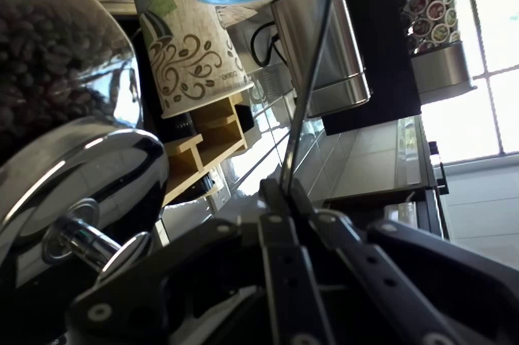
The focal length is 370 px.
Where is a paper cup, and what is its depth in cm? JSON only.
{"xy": [197, 69], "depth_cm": 29.6}
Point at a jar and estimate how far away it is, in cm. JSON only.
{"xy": [15, 141], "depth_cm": 14.8}
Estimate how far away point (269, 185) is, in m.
0.159
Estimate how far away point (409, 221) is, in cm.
98.9
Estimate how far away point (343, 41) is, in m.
0.616
